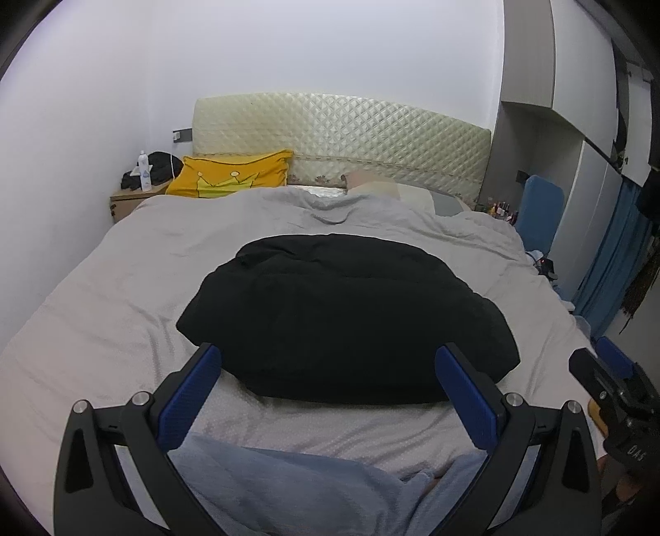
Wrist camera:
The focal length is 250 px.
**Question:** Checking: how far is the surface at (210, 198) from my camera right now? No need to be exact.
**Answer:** 105 cm

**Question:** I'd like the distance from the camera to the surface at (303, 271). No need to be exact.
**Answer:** 39 cm

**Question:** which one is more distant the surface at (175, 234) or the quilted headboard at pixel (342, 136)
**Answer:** the quilted headboard at pixel (342, 136)

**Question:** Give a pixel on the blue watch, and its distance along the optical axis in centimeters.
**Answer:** not in frame

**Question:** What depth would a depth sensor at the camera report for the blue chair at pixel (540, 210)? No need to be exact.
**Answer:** 96 cm

